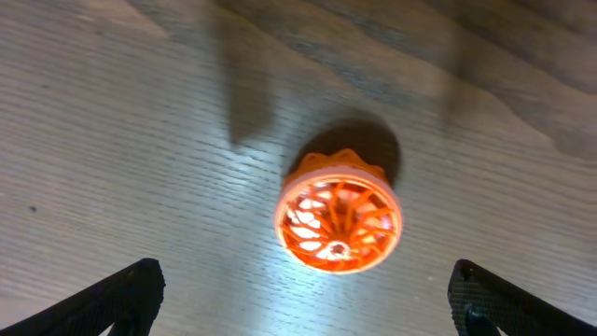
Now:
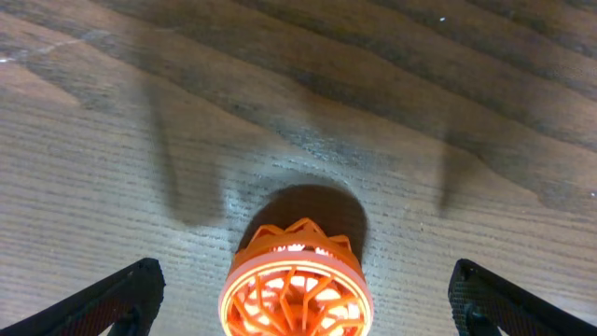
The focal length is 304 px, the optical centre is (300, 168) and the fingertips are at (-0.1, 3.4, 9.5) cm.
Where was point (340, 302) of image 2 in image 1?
[375, 215]
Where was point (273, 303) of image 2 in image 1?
[322, 212]
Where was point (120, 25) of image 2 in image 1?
out of view
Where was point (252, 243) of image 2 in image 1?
[301, 165]
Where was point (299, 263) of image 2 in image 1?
[346, 177]
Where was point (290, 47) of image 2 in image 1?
out of view
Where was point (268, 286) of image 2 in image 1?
[318, 196]
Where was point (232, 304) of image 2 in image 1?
[286, 210]
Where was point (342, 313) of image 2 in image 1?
[376, 224]
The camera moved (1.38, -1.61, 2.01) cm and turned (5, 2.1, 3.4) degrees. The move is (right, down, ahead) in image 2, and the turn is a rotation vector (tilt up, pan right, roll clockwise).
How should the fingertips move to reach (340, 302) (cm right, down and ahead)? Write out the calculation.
Same point in image 1: (375, 215)
Lens distortion: small
Corrected for the turn = (375, 215) rotated by (-5, -2.1, -3.4) degrees = (368, 238)
Shift in y = 238 - 302 = -64 px
Pixels from centre = 238 - 168 = 70 px
Depth = (focal length * move down - pixels from centre * move ahead) / shift = (304 * (-1.61) - 70 * 2.01) / (-64) = (-489.44 - 140.7) / (-64) = -630.14 / (-64) = 9.8 cm
Right of the camera = (x - centre x) * depth / focal length = (340 - 300) * 9.8 / 304 = 1.3 cm
Down from the camera = (y - centre y) * depth / focal length = (302 - 168) * 9.8 / 304 = 4.3 cm
Offset = (right, down, depth) - fingertips = (1.3, 4.3, 9.8) - (-0.1, 3.4, 9.5) = (1.4, 0.9, 0.3) cm
If I closed now, would that point be between the fingertips? maybe
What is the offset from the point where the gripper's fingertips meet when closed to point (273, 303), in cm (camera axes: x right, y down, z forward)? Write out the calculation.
Same point in image 1: (322, 212)
Lens distortion: small
Corrected for the turn = (322, 212) rotated by (-5, -2.1, -3.4) degrees = (314, 238)
Shift in y = 238 - 303 = -65 px
Pixels from centre = 238 - 168 = 70 px
Depth = (focal length * move down - pixels from centre * move ahead) / shift = (304 * (-1.61) - 70 * 2.01) / (-65) = (-489.44 - 140.7) / (-65) = -630.14 / (-65) = 9.7 cm
Right of the camera = (x - centre x) * depth / focal length = (273 - 300) * 9.7 / 304 = -0.9 cm
Down from the camera = (y - centre y) * depth / focal length = (303 - 168) * 9.7 / 304 = 4.3 cm
Offset = (right, down, depth) - fingertips = (-0.9, 4.3, 9.7) - (-0.1, 3.4, 9.5) = (-0.8, 0.9, 0.2) cm
If I closed now, would that point be between the fingertips? yes
